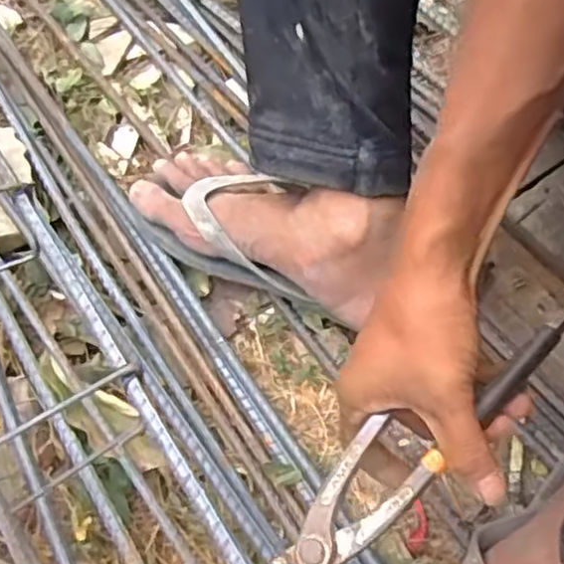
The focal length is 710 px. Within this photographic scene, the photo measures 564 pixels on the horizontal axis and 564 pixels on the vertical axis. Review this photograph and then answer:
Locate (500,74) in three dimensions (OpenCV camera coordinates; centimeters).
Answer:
(10.0, -9.6, 33.7)

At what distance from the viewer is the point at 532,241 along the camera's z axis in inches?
20.24

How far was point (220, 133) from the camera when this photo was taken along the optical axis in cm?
69.7

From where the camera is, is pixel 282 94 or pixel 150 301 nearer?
pixel 282 94

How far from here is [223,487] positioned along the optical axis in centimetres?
49.9

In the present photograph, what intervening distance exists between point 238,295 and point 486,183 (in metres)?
0.303

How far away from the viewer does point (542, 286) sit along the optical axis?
0.524 metres

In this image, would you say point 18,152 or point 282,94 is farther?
point 18,152

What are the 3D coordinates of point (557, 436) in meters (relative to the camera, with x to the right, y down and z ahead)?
(0.207, 0.117, 0.557)

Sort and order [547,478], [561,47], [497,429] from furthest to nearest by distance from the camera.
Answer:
[547,478], [497,429], [561,47]

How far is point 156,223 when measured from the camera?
0.587 metres

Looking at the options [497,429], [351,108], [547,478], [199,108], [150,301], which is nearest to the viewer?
[497,429]

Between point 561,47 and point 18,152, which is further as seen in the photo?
point 18,152

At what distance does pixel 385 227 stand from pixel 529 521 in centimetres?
22.4

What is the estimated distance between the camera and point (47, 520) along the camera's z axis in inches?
18.61

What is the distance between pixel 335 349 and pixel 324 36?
0.257m

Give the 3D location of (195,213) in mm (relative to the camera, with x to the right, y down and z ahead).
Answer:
(-71, -56, 572)

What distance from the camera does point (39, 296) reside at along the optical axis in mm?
594

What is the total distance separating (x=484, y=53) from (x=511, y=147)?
47 millimetres

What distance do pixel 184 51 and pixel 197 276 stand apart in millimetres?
269

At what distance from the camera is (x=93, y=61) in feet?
2.360

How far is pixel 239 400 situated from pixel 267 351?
0.197ft

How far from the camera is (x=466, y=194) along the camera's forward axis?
0.357m
